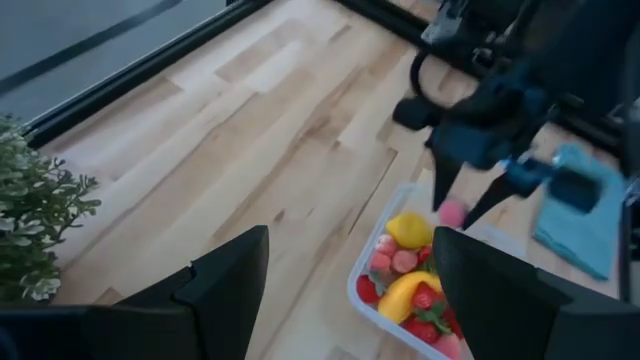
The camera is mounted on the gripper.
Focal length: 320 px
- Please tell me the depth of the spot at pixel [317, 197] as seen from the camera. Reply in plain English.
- About 42.5 centimetres.
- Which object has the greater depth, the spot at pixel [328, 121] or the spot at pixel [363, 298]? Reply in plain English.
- That would be the spot at pixel [328, 121].
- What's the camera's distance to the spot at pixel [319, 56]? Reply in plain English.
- Roughly 57.5 centimetres.
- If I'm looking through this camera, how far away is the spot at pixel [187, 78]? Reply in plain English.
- Estimated at 48.1 centimetres.
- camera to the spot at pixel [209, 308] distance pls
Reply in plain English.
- Roughly 6.3 centimetres.
